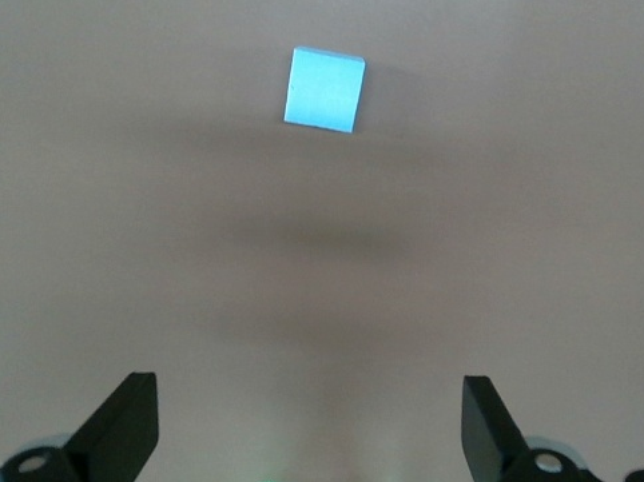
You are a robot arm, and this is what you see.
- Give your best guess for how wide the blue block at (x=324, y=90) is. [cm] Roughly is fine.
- Something like 6 cm.
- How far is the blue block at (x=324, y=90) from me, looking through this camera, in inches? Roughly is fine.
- Maybe 17 in.
